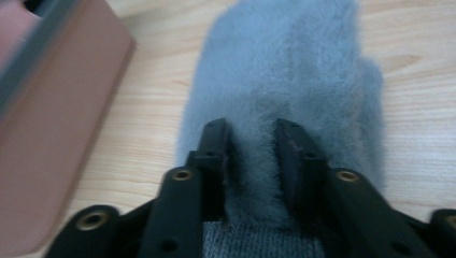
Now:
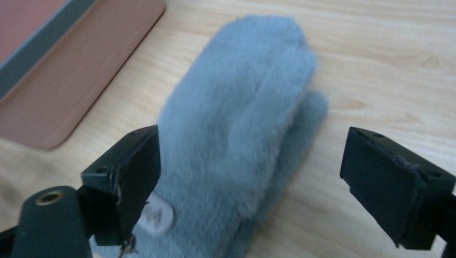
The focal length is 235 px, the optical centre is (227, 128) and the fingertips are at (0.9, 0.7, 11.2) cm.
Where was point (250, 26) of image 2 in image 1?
[250, 7]
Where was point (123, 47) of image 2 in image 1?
[98, 94]
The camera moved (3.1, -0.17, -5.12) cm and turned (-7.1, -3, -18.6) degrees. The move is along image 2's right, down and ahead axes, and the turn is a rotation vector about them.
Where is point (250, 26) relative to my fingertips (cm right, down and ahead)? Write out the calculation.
Same point in image 1: (250, 7)
Lens distortion: small
With the camera's turn undone = (250, 7) rotated by (7.1, 3, 18.6) degrees = (310, -16)
Parallax in x = 310 - 250 = 60 px
Pixels from centre = 310 - 227 = 83 px
Depth = (focal length × move right - pixels from centre × move ahead) / parallax = (235 × 3.1 - 83 × (-5.12)) / 60 = (728.5 - (-424.96)) / 60 = 1153.46 / 60 = 19.2 cm
Right of the camera = (x - centre x) × depth / focal length = (250 - 227) × 19.2 / 235 = 1.9 cm
Down from the camera = (y - centre y) × depth / focal length = (26 - 128) × 19.2 / 235 = -8.3 cm
Offset = (right, down, depth) - fingertips = (1.9, -8.3, 19.2) - (0.9, 0.7, 11.2) = (1.0, -9.0, 8.0) cm
Would closing now pinch that exact spot? no
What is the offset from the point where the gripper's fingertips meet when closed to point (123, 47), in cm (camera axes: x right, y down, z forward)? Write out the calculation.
Same point in image 1: (98, 94)
Lens distortion: small
With the camera's turn undone = (98, 94) rotated by (7.1, 3, 18.6) degrees = (131, 27)
Parallax in y = 27 - 47 = -20 px
Pixels from centre = 27 - 128 = -101 px
Depth = (focal length × move down - pixels from centre × move ahead) / parallax = (235 × (-0.17) - (-101) × (-5.12)) / (-20) = (-39.95 - 517.12) / (-20) = -557.07 / (-20) = 27.9 cm
Right of the camera ≈ -12.5 cm
Down from the camera ≈ -9.7 cm
Offset = (right, down, depth) - fingertips = (-12.5, -9.7, 27.9) - (0.9, 0.7, 11.2) = (-13.4, -10.4, 16.7) cm
Would closing now pinch that exact spot? no
